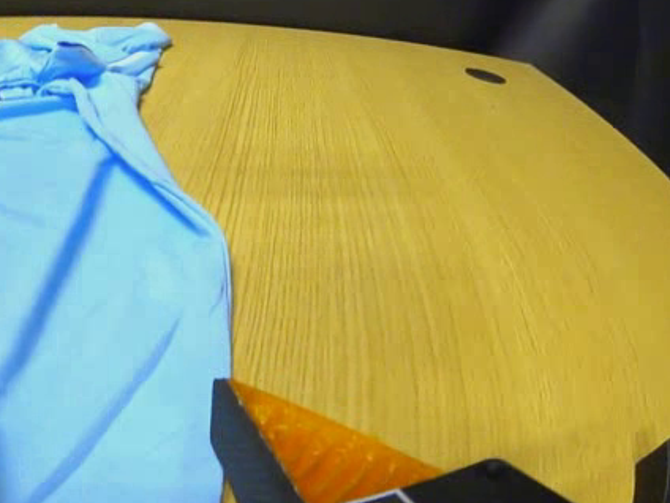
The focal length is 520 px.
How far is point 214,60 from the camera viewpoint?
0.491m

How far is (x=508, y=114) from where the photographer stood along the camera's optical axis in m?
0.505

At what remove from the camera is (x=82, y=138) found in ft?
0.942

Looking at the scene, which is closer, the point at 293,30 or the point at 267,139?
the point at 267,139

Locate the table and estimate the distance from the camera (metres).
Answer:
[493, 231], 0.305 metres

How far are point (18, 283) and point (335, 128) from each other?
270 mm

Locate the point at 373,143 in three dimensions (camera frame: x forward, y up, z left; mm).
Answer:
(373, 87, -32)

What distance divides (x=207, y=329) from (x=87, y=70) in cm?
27.7

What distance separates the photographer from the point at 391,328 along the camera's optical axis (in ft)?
0.720

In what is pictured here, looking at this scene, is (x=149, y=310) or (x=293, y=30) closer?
(x=149, y=310)

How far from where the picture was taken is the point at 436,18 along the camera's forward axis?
707 mm

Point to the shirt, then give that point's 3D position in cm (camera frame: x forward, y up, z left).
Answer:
(3, 277), at (18.4, -1.7, 14.0)

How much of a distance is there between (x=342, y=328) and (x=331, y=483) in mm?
110

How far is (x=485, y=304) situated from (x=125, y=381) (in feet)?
0.566

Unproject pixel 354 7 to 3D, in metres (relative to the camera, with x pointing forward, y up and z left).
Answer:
(0.682, 0.394, -0.064)

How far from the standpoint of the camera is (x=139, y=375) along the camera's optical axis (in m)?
0.169

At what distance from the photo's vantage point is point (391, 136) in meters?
0.389

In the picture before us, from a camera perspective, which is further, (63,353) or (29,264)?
(29,264)

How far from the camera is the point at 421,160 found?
36.5cm
